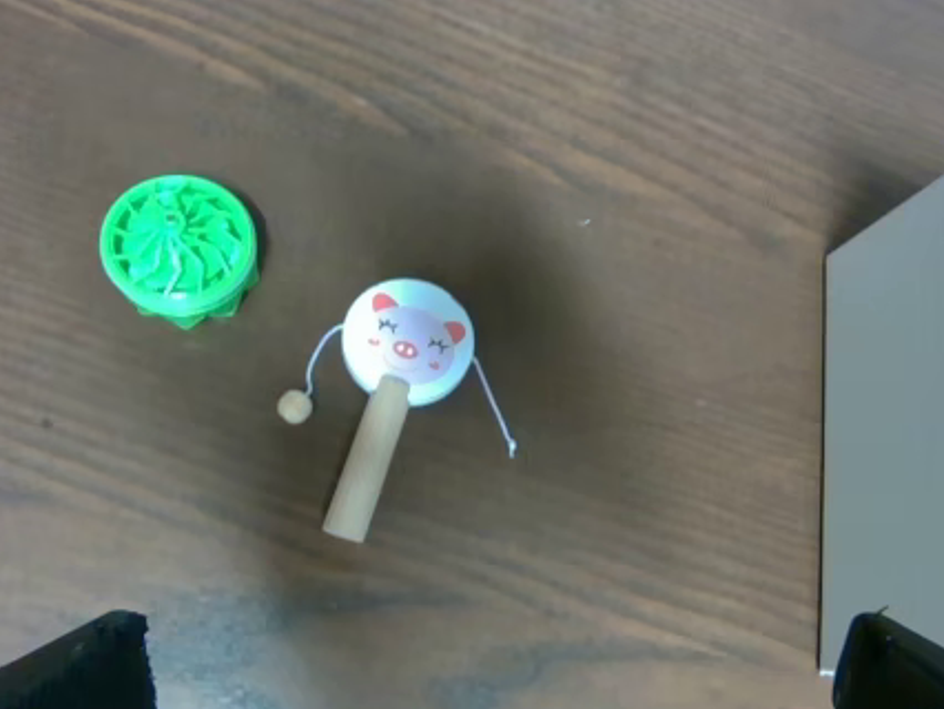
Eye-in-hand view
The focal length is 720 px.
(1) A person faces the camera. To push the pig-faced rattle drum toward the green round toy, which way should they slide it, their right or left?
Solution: right
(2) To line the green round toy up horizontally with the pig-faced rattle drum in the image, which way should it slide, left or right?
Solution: right
